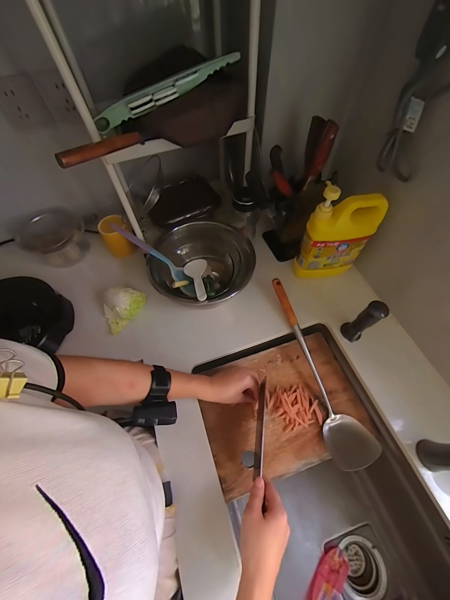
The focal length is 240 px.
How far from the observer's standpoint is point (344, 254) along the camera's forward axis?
56.5 cm

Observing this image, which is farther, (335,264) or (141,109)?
(335,264)

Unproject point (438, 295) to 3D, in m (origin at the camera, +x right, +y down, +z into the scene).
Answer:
(0.490, -0.009, 0.555)

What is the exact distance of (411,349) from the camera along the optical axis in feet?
1.836

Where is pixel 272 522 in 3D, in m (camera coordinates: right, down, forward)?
(0.066, 0.306, 0.333)

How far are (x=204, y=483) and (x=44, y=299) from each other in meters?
0.523

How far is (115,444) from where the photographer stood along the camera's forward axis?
24.2 centimetres

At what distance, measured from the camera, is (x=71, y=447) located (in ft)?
0.693

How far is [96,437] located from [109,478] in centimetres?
3.8

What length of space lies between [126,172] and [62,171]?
6.89 inches

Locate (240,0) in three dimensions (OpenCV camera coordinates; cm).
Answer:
(3.4, -64.3, 51.8)

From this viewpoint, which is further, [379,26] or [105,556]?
[379,26]

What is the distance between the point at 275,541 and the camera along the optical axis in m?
0.324

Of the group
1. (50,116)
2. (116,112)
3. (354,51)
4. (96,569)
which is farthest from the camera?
(50,116)

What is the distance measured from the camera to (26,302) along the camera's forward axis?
0.549 metres

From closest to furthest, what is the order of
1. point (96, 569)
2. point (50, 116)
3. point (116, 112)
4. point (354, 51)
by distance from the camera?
point (96, 569) < point (116, 112) < point (354, 51) < point (50, 116)

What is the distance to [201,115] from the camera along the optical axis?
1.288ft

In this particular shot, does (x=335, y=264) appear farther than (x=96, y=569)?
Yes

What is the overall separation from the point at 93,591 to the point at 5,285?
65.2 cm

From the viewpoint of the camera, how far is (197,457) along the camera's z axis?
1.497 ft

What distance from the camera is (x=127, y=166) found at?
619 millimetres

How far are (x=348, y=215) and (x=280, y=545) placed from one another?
1.819ft

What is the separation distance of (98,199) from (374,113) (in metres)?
0.734
